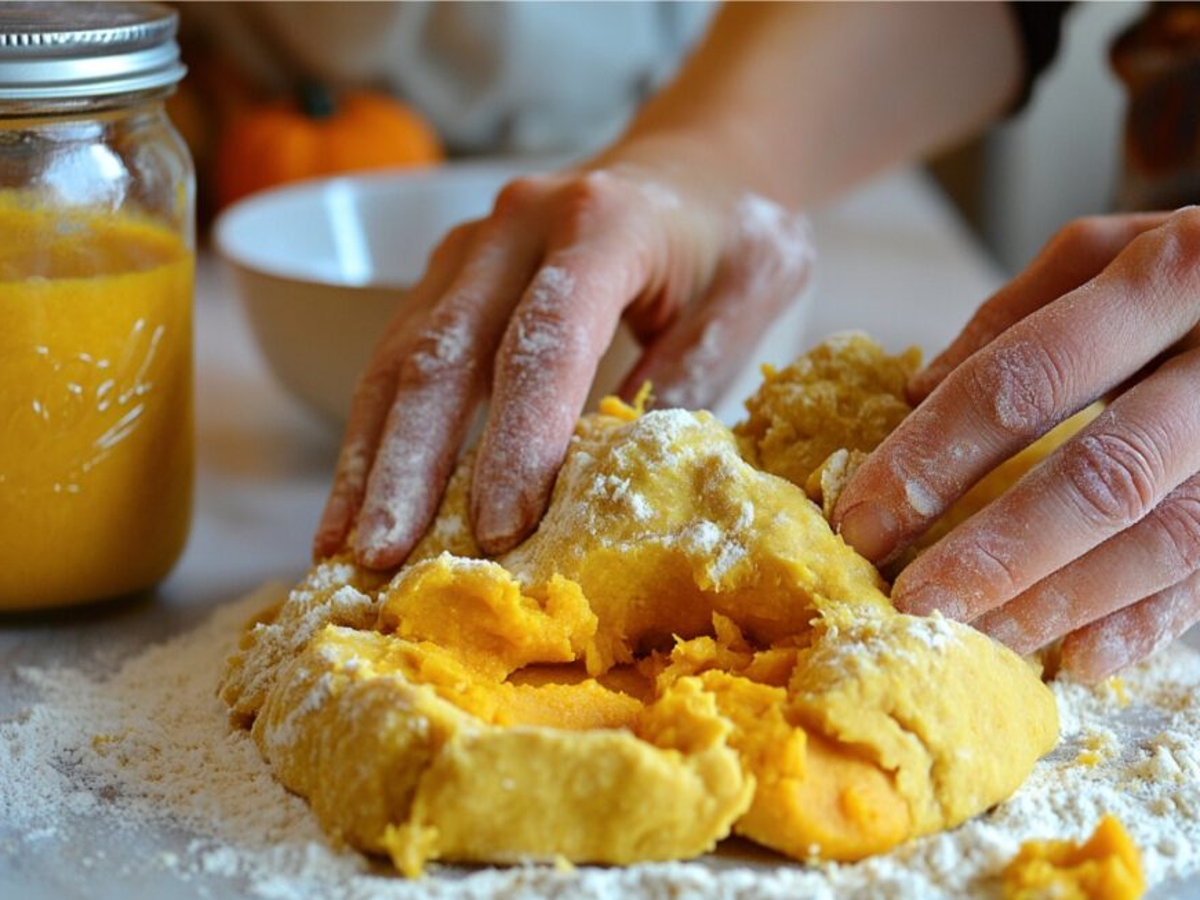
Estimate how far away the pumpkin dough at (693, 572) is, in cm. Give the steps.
Endpoints: (219, 698), (1056, 698)
True span ≈ 14.9 cm
Apparent span = 1056 − 219 = 837 px
Focal length ≈ 1990 px
Distance = focal length × true span ÷ apparent span = 1990 × 14.9 ÷ 837 = 35.4 cm
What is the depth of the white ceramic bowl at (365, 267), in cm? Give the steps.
Endpoints: (520, 165), (329, 428)
True span ≈ 10.0 cm
Apparent span = √((520 − 329)² + (428 − 165)²) = 325 px
Distance = focal length × true span ÷ apparent span = 1990 × 10.0 ÷ 325 = 61.2 cm
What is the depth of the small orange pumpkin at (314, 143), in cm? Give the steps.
Endpoints: (212, 182), (436, 133)
True span ≈ 9.1 cm
Apparent span = √((436 − 212)² + (182 − 133)²) = 229 px
Distance = focal length × true span ÷ apparent span = 1990 × 9.1 ÷ 229 = 79.1 cm
